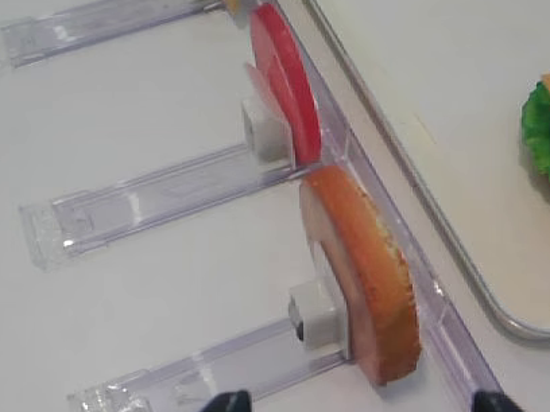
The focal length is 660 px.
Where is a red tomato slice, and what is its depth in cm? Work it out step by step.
Position in the image: (275, 49)
Endpoints: (259, 7), (314, 161)
Size in pixels = sqrt((314 - 259)^2 + (161 - 7)^2) = 164 px
True size: about 7.8 cm
Distance from the camera = focal length * true size / size in pixels = 660 * 7.8 / 164 = 31.4 cm
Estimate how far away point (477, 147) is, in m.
0.39
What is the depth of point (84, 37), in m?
0.43
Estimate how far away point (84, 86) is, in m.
0.41
